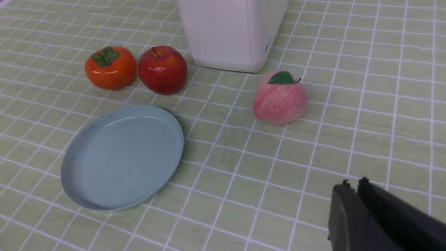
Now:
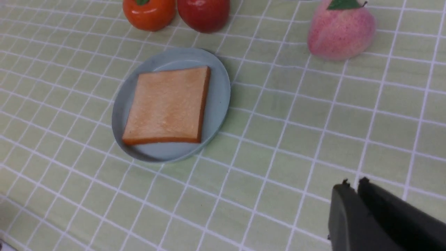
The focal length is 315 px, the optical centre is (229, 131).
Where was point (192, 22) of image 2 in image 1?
[152, 84]
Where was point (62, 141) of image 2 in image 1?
[2, 191]
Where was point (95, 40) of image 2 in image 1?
[53, 94]
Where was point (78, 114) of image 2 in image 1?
[25, 164]
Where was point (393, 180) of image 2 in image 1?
[325, 227]
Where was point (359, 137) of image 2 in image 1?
[297, 189]
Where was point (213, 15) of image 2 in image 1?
[172, 79]
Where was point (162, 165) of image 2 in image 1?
[109, 214]
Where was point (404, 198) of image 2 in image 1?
hidden
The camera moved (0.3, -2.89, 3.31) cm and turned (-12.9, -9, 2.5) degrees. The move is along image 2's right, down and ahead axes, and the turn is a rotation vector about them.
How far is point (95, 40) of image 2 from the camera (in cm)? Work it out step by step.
Same point in image 1: (53, 94)
Lens distortion: small
Corrected for the turn = (53, 94) rotated by (12.9, 9, -2.5) degrees = (104, 31)
Disparity in x = 104 - 95 = 9 px, too small to triangulate
Estimated depth: about 60.7 cm
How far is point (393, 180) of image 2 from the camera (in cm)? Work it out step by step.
Same point in image 1: (325, 227)
Lens distortion: small
Corrected for the turn = (325, 227) rotated by (12.9, 9, -2.5) degrees = (380, 151)
Disparity in y = 151 - 180 = -29 px
Pixels from centre = 151 - 131 = 20 px
Depth = (focal length * move down - pixels from centre * move ahead) / disparity = (315 * (-2.89) - 20 * 3.31) / (-29) = (-910.35 - 66.2) / (-29) = -976.55 / (-29) = 33.7 cm
